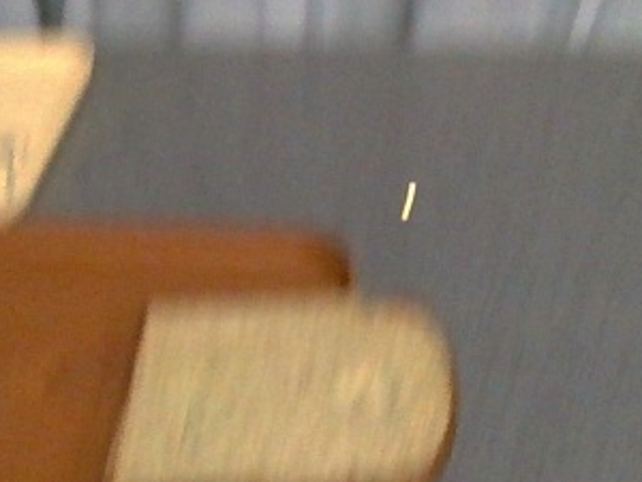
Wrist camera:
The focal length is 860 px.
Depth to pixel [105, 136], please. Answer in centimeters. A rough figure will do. The camera is 58 cm from pixel [105, 136].
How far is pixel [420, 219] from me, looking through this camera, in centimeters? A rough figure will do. Close to 52 cm.
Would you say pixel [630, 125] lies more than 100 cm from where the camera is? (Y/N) N
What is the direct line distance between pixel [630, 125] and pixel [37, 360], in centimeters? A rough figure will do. Looks like 43 cm.
